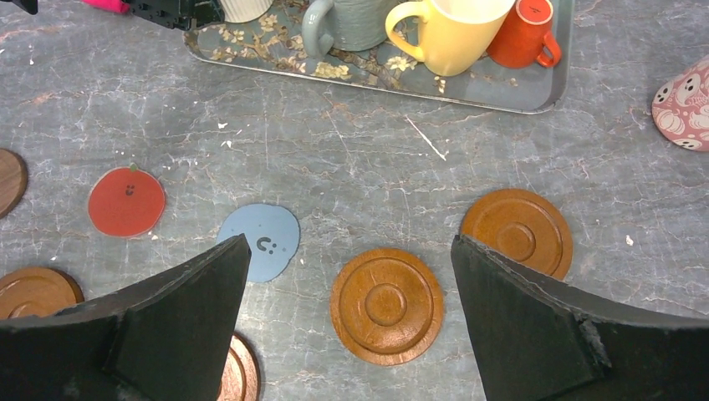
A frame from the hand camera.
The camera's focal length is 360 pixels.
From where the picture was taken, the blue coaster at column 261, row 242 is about 38 cm away.
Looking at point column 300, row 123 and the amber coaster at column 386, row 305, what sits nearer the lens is the amber coaster at column 386, row 305.
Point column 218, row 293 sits 12 cm from the camera.
